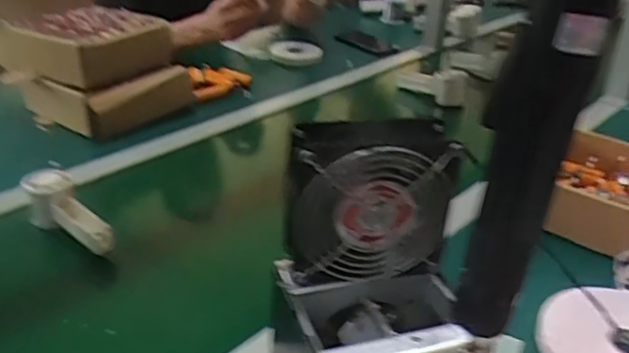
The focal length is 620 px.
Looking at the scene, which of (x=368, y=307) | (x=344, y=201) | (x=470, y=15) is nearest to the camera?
(x=344, y=201)

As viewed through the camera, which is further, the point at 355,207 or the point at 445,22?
the point at 445,22

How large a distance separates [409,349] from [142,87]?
79.0 centimetres

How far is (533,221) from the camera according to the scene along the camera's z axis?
1.020ft

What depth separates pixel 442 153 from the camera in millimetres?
428

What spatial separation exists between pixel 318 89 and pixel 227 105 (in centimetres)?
21.9

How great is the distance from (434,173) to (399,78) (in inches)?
33.15

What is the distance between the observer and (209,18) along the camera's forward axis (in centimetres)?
126.4

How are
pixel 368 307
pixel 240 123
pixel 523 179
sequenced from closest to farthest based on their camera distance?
pixel 523 179 < pixel 368 307 < pixel 240 123

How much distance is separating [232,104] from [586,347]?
2.579 feet

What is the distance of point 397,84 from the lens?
1.277 m

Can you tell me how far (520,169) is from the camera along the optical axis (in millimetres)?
301

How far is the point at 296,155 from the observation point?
1.360 ft

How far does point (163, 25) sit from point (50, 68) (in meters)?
0.203

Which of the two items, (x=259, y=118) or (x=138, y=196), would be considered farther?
(x=138, y=196)

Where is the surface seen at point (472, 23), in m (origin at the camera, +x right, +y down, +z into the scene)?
(0.459, -0.444, 1.806)

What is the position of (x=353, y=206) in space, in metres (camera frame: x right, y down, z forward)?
(0.028, 0.021, 0.439)

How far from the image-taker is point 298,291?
0.467m

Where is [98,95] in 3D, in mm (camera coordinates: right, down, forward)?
(-345, -130, 985)

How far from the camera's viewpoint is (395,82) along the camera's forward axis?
126.7cm

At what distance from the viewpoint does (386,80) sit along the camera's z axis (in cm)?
128.1

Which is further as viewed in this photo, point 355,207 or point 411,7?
point 411,7

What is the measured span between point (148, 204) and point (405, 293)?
1193 mm
